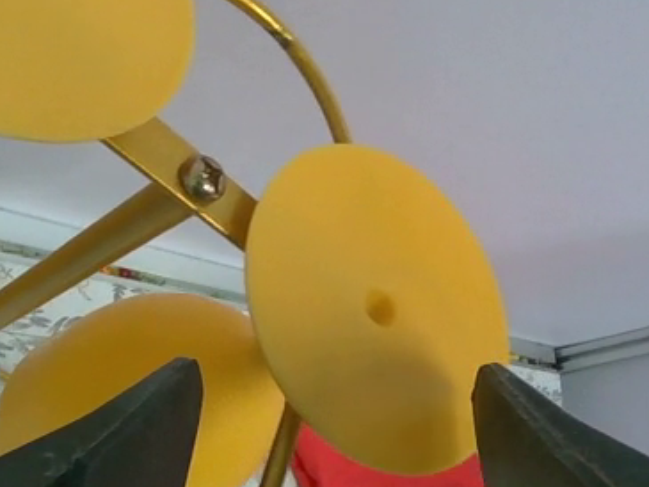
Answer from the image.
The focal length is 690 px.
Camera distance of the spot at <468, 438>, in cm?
14.4 centimetres
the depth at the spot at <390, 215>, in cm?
15.4 centimetres
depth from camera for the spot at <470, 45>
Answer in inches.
12.8 inches
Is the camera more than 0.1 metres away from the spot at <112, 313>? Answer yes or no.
yes
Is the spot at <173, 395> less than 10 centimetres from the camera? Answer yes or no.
no
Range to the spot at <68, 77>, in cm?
10.8 centimetres
